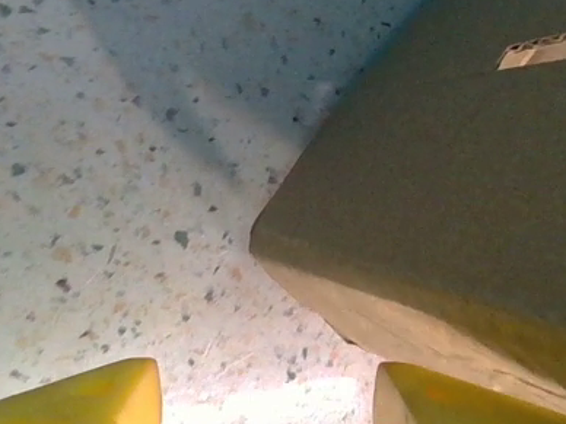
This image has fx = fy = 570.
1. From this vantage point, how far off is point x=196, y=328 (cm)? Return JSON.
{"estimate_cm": 14}
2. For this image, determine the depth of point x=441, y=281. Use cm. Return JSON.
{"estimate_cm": 8}
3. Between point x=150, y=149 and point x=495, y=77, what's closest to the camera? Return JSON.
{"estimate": "point x=495, y=77"}
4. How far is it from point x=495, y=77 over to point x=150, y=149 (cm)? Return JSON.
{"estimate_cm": 7}
